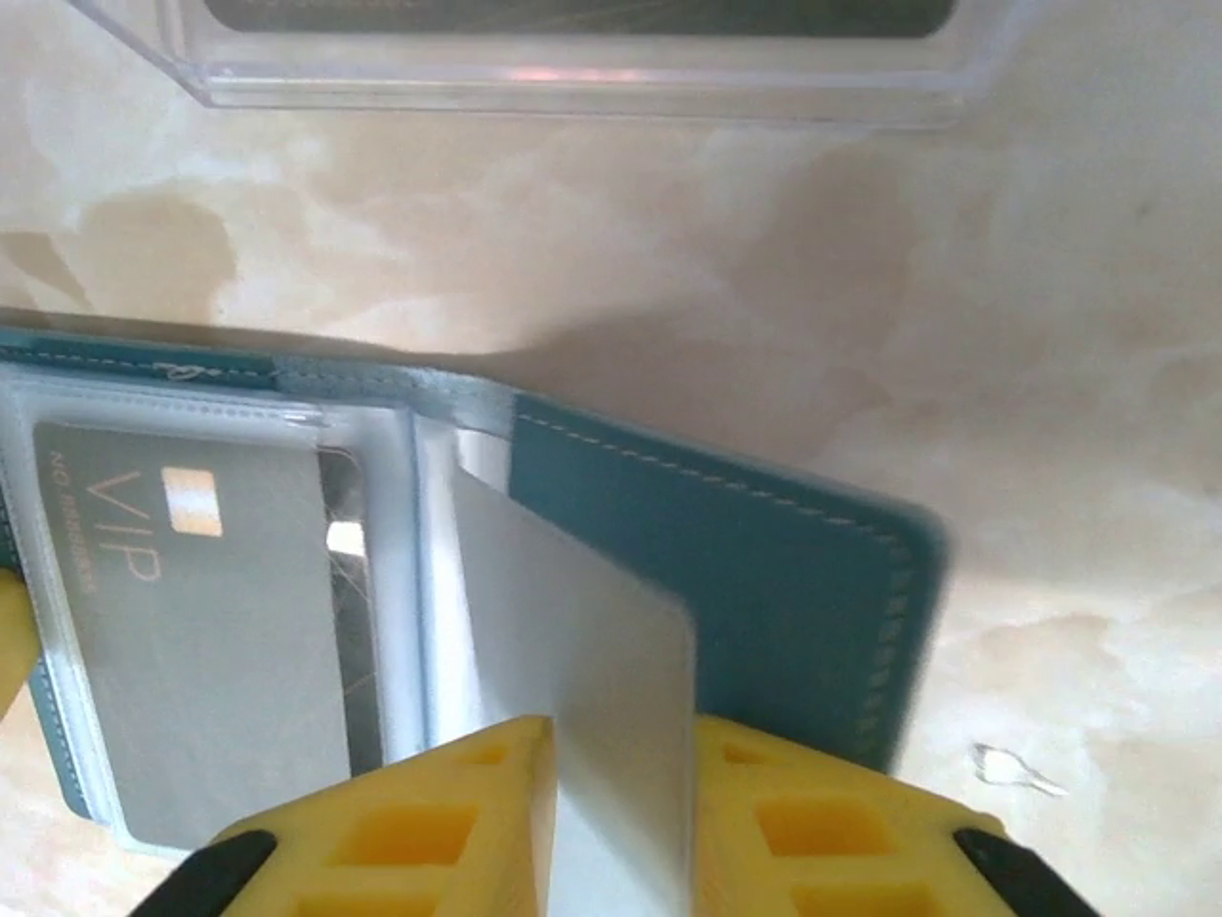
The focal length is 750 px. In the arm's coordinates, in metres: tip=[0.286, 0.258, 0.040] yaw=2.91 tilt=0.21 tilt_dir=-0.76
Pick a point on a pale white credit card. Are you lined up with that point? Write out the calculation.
Pale white credit card: pixel (590, 669)
Going straight down, the gripper lands at: (616, 750)
Gap right in the image ~ -0.003 m
Gap up in the image ~ 0.013 m
Image right, in the arm's axes = (cos(yaw), sin(yaw)) = (cos(2.91), sin(2.91)) = (-0.973, 0.230)
Image up, in the arm's axes = (-sin(yaw), cos(yaw)) = (-0.230, -0.973)
Move = gap right * image right + gap up * image up = -0.003 * (-0.973, 0.230) + 0.013 * (-0.230, -0.973) = (0.000, -0.013) m
New position = tip + move = (0.286, 0.258) + (0.000, -0.013) = (0.286, 0.245) m
Distance to move = sqrt(0.000**2 + (-0.013)**2) = 0.013 m
Lined up (within 0.02 m)? 0.013 < 0.02, so yes
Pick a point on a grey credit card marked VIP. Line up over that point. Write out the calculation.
Grey credit card marked VIP: pixel (182, 612)
Going straight down, the gripper lands at: (616, 750)
Gap right in the image ~ -0.076 m
Gap up in the image ~ 0.001 m
Image right, in the arm's axes = (cos(yaw), sin(yaw)) = (cos(2.91), sin(2.91)) = (-0.973, 0.230)
Image up, in the arm's axes = (-sin(yaw), cos(yaw)) = (-0.230, -0.973)
Move = gap right * image right + gap up * image up = -0.076 * (-0.973, 0.230) + 0.001 * (-0.230, -0.973) = (0.074, -0.018) m
New position = tip + move = (0.286, 0.258) + (0.074, -0.018) = (0.360, 0.240) m
Distance to move = sqrt(0.074**2 + (-0.018)**2) = 0.076 m
Lined up before the move (within 0.02 m)? 0.076 >= 0.02, so no
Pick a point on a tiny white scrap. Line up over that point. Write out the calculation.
Tiny white scrap: pixel (1011, 770)
Going straight down, the gripper lands at: (616, 750)
Gap right in the image ~ 0.060 m
Gap up in the image ~ -0.024 m
Image right, in the arm's axes = (cos(yaw), sin(yaw)) = (cos(2.91), sin(2.91)) = (-0.973, 0.230)
Image up, in the arm's axes = (-sin(yaw), cos(yaw)) = (-0.230, -0.973)
Move = gap right * image right + gap up * image up = 0.060 * (-0.973, 0.230) + (-0.024) * (-0.230, -0.973) = (-0.053, 0.037) m
New position = tip + move = (0.286, 0.258) + (-0.053, 0.037) = (0.233, 0.295) m
Distance to move = sqrt((-0.053)**2 + 0.037**2) = 0.065 m
Lined up before the move (within 0.02 m)? 0.065 >= 0.02, so no
